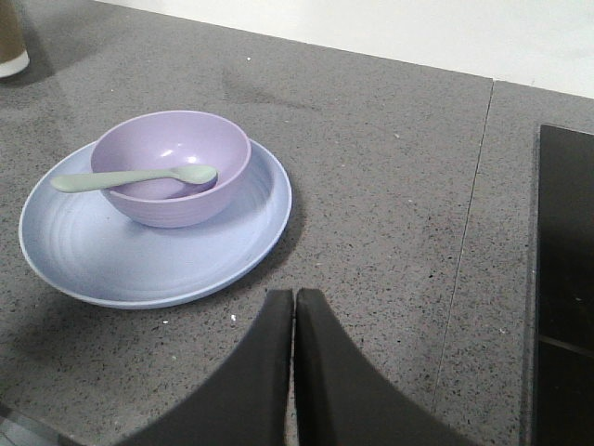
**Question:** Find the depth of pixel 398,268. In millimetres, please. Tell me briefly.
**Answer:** 376 mm, roughly.

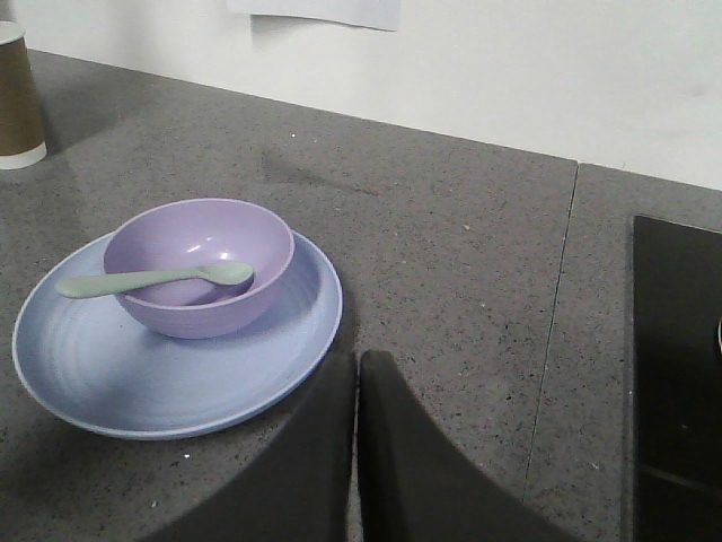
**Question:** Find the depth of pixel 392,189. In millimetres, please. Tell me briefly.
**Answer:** 585 mm, roughly.

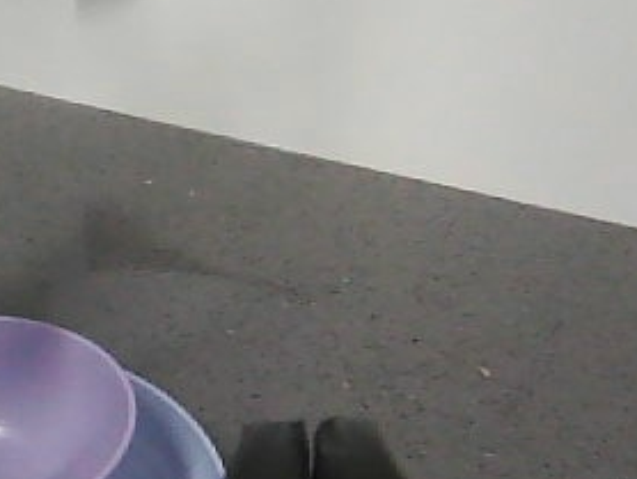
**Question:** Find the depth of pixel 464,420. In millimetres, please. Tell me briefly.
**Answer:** 518 mm, roughly.

